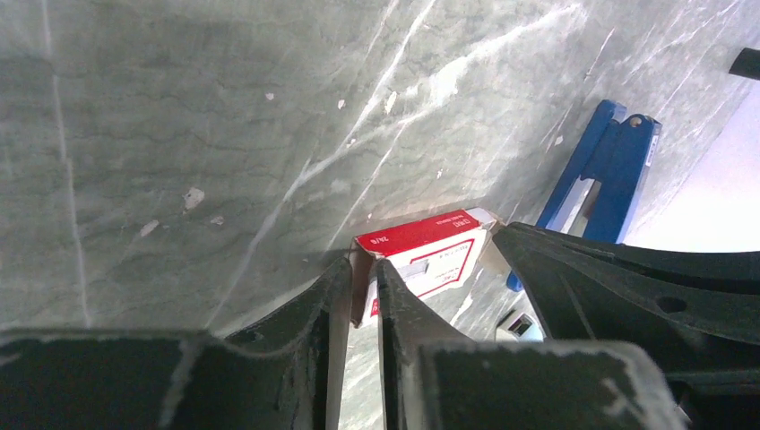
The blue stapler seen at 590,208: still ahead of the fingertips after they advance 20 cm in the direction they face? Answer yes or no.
no
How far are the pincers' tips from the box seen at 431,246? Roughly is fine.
3 cm, roughly.
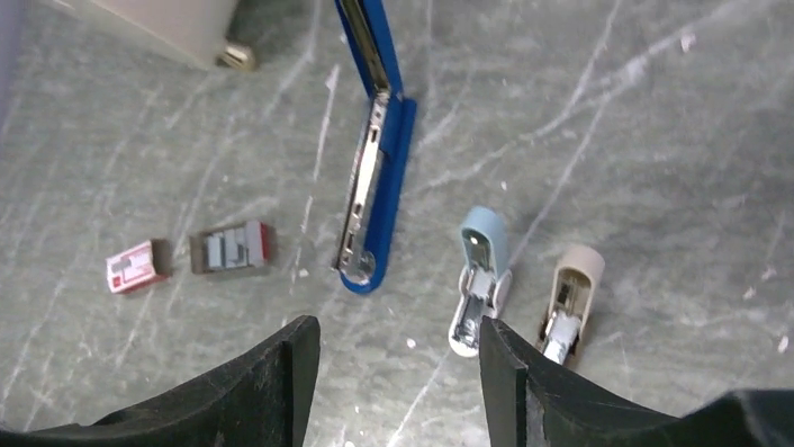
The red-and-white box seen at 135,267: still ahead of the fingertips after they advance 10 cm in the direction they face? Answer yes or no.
yes
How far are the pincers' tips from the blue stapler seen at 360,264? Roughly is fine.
22 cm, roughly.
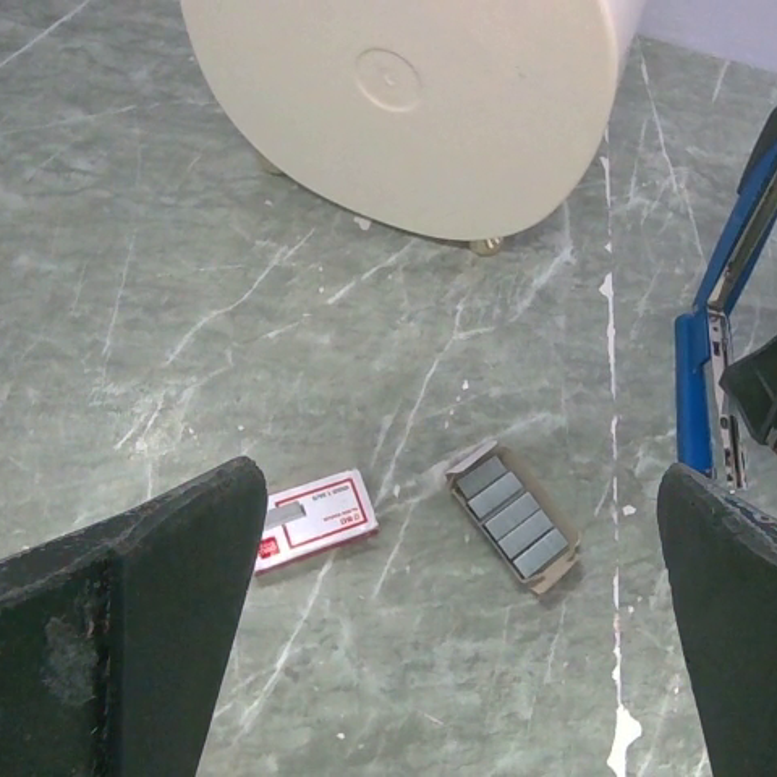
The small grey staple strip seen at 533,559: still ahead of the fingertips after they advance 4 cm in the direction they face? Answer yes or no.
yes
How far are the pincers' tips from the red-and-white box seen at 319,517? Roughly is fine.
24 cm, roughly.
